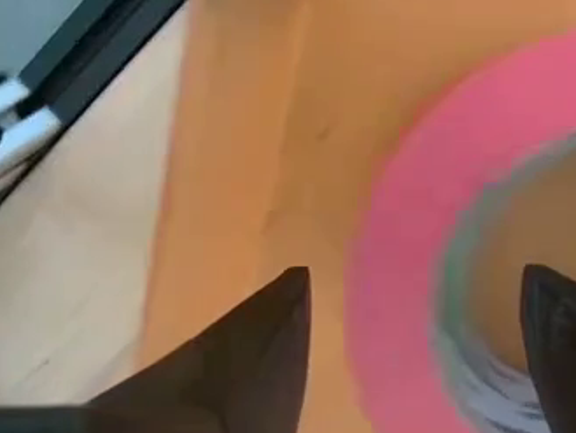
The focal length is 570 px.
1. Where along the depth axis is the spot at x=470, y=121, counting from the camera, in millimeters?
About 100 mm.
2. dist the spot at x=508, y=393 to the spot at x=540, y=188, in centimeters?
Looks like 5.7 cm.
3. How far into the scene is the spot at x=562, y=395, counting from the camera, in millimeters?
Roughly 82 mm from the viewpoint.
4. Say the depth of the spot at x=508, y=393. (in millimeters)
It's roughly 132 mm from the lens.
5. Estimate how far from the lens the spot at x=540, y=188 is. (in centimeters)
It's about 15.1 cm away.
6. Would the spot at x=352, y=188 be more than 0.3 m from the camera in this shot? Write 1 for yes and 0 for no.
0
